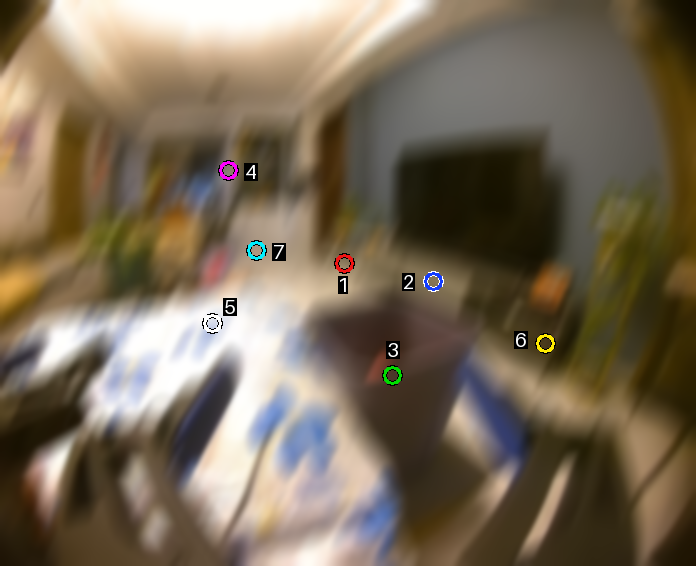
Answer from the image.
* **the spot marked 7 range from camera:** 4.20 metres.
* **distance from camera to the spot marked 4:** 4.33 metres.
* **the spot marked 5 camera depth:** 0.39 metres.
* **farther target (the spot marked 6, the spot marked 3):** The spot marked 6.
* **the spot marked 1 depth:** 3.38 metres.
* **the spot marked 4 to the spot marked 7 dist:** 1.74 metres.
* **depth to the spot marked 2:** 1.64 metres.
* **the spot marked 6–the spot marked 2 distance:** 0.83 metres.
